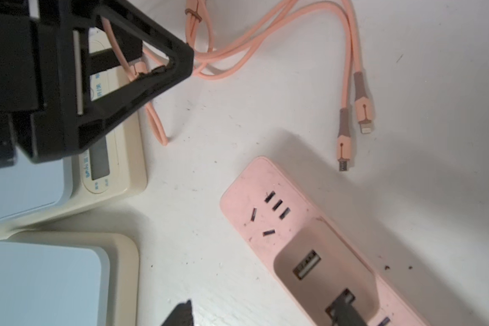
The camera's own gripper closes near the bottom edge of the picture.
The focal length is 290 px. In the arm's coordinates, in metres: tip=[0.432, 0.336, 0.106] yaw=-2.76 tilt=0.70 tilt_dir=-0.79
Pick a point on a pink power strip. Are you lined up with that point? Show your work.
Pink power strip: at (309, 256)
Spot straight below the gripper: (299, 278)
Error right in the image: about 0.005 m
Error up in the image: about 0.011 m
Image right, in the arm's axes = (cos(yaw), sin(yaw)) = (cos(-2.76), sin(-2.76)) = (-0.928, -0.372)
Image up, in the arm's axes = (-sin(yaw), cos(yaw)) = (0.372, -0.928)
Move = error right * image right + error up * image up = 0.005 * (-0.928, -0.372) + 0.011 * (0.372, -0.928) = (-0.001, -0.012) m
New position = tip + move = (0.432, 0.336) + (-0.001, -0.012) = (0.431, 0.324) m
Distance to move = sqrt((-0.001)^2 + (-0.012)^2) = 0.012 m
Lined up (within 0.02 m)? 0.012 < 0.02, so yes
